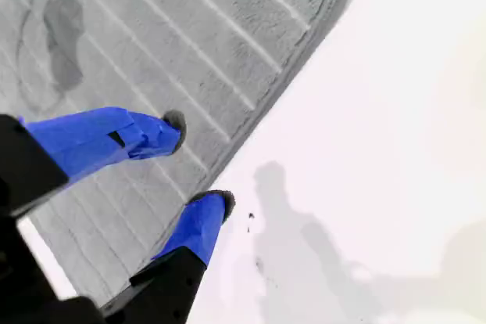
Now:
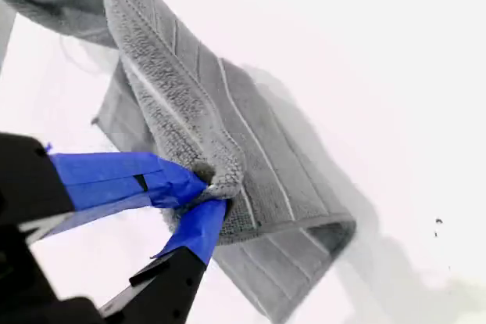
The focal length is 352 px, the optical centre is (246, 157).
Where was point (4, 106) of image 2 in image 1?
out of view
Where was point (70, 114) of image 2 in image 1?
out of view
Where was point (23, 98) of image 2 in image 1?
out of view
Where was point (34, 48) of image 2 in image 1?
out of view
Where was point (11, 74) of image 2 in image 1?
out of view
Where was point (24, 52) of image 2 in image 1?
out of view
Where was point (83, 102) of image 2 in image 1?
out of view
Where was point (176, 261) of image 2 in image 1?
on the gripper
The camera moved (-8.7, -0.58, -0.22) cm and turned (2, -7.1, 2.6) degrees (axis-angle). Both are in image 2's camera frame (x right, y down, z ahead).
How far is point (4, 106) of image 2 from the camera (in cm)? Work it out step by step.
Match in image 1: out of view, so can't triangulate
Depth ≈ 62.7 cm
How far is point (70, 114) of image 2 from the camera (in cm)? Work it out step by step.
Match in image 1: out of view, so can't triangulate
Depth ≈ 49.0 cm
